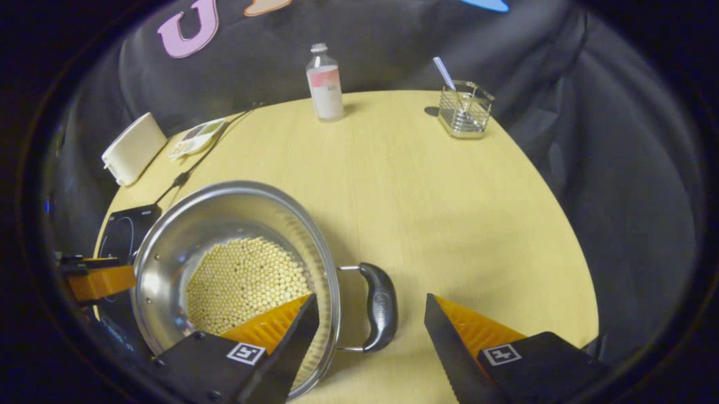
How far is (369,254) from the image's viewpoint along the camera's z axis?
0.237 meters

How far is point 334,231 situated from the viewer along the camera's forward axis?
26.2 centimetres

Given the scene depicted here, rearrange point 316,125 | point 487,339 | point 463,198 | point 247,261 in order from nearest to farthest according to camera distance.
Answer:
point 487,339 < point 247,261 < point 463,198 < point 316,125

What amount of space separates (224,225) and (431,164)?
0.313 m

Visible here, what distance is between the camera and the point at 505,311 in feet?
0.551

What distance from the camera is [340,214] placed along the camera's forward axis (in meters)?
0.278

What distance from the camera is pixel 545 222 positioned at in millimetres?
231

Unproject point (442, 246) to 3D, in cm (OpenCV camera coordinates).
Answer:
(9.4, 5.7, 23.4)

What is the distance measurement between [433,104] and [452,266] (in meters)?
0.459

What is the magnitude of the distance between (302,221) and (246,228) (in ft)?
0.346

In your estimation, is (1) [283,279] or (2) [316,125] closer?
(1) [283,279]

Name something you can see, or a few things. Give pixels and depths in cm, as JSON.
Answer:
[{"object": "pot", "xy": [211, 226], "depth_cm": 23.0}]

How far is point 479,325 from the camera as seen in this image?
87 mm

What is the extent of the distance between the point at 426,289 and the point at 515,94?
69.7 cm

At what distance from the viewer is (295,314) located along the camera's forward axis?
0.114 m

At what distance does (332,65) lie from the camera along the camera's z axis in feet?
1.131

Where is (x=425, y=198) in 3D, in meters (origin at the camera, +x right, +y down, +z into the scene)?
(0.087, -0.005, 0.283)

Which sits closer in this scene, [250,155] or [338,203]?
[338,203]
